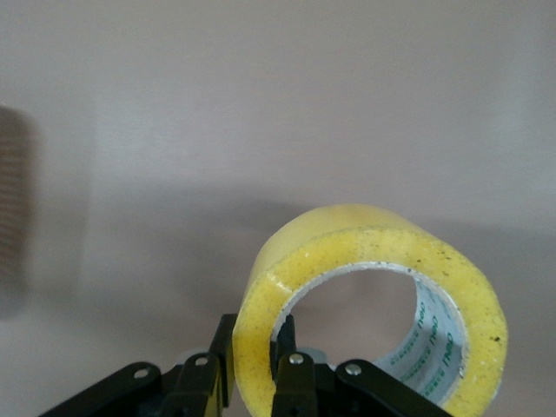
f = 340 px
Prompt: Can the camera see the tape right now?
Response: Yes.

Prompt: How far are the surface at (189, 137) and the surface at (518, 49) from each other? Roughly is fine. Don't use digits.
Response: Two hundred eighty-four millimetres.

